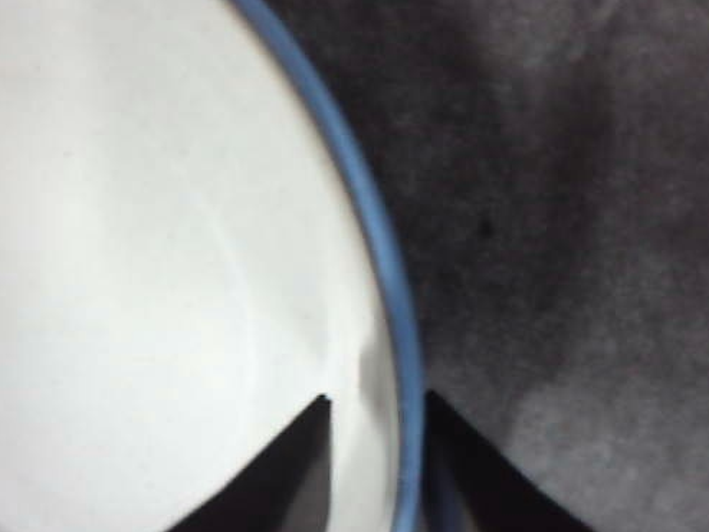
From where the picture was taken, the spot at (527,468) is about 13.4 cm away.
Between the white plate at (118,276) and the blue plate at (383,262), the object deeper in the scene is the white plate.
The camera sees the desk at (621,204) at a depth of 11.3 cm.
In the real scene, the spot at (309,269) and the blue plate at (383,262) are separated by 1.5 cm, point to point.
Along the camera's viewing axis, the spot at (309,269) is 12.9 cm out.
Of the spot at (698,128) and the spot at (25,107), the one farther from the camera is the spot at (25,107).
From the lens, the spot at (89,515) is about 17.0 cm away.
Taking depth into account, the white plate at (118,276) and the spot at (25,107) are 4.1 cm apart.
